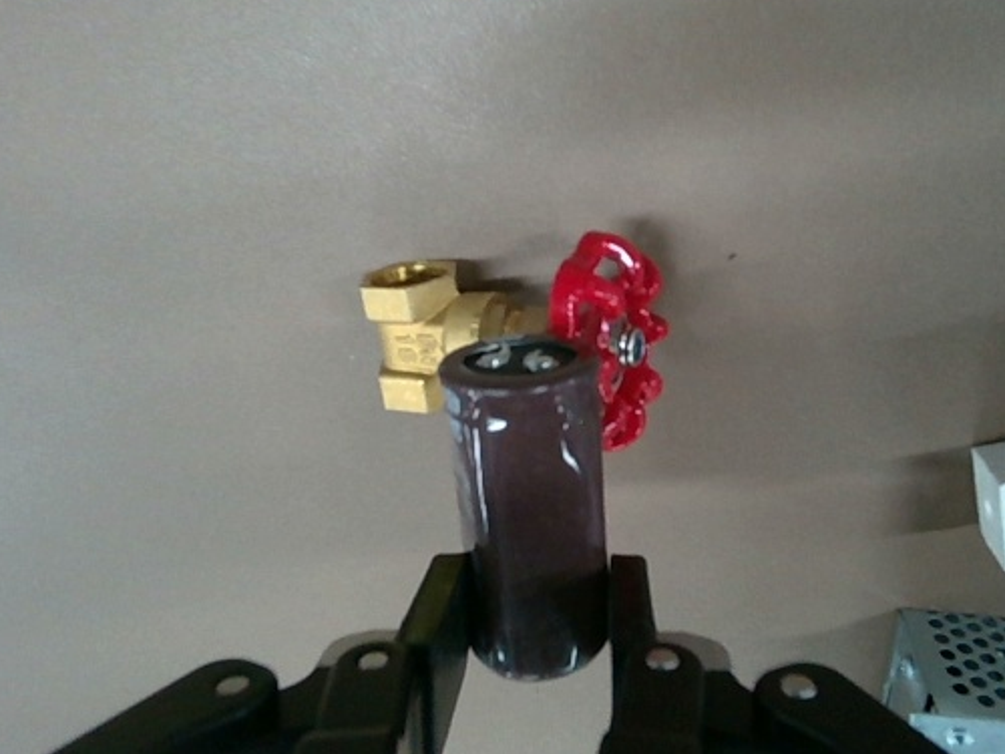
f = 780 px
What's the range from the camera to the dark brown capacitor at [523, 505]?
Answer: The dark brown capacitor at [523, 505] sits about 142 mm away.
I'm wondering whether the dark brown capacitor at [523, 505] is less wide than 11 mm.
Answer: nope
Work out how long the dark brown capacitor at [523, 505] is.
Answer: Probably 67 mm.
